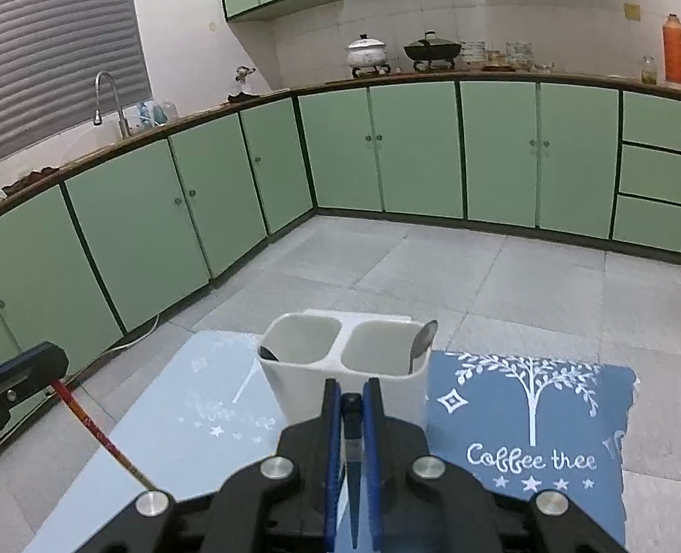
depth from camera for the white two-compartment holder
Answer in centimeters. Just the number. Answer unknown if you can't see it. Answer: 33.9
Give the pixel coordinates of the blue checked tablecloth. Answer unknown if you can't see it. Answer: unknown
